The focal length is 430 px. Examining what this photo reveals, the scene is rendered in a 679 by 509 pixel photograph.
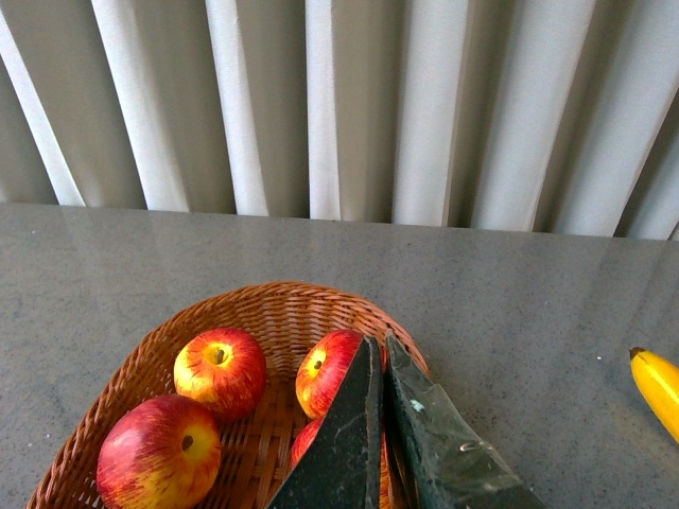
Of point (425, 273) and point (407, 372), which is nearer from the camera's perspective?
point (407, 372)

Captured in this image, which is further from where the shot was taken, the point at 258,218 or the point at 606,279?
the point at 258,218

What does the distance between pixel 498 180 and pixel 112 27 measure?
0.549m

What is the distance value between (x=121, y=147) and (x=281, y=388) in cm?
50.5

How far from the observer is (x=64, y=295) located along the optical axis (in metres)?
0.509

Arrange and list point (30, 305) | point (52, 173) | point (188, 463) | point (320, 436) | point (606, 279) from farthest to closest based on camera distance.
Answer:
1. point (52, 173)
2. point (606, 279)
3. point (30, 305)
4. point (188, 463)
5. point (320, 436)

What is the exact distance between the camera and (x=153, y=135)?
0.600 meters

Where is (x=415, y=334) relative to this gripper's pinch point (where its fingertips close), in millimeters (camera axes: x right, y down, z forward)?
(73, 59, 352)

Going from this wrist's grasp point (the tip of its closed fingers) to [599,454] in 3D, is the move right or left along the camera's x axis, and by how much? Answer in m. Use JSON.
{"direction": "right", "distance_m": 0.202}

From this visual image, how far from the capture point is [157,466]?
0.238 metres

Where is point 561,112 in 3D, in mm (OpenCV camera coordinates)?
(288, -189, 542)

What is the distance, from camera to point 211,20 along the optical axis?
0.510 metres

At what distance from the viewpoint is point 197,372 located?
307 millimetres

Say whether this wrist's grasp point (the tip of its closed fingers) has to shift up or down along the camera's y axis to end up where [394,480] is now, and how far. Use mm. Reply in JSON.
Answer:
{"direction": "down", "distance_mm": 24}

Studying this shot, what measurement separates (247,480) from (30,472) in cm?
17.4

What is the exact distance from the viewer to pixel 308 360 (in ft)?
1.071

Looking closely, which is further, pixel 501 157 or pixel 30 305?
pixel 501 157

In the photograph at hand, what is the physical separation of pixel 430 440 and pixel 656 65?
0.620 m

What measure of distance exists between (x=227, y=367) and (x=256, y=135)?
37.7cm

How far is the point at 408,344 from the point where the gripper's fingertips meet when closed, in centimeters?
24.5

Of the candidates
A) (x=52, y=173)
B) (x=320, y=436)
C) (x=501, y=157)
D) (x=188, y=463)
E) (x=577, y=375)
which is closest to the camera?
(x=320, y=436)

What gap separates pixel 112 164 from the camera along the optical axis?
2.192ft

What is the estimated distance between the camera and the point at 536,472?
12.82 inches

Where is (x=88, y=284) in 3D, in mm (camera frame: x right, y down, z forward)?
(-314, 31, 528)

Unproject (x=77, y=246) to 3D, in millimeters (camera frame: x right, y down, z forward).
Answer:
(-375, -19, 604)

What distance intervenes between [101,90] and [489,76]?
54.8 cm

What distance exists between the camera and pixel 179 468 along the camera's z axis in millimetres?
247
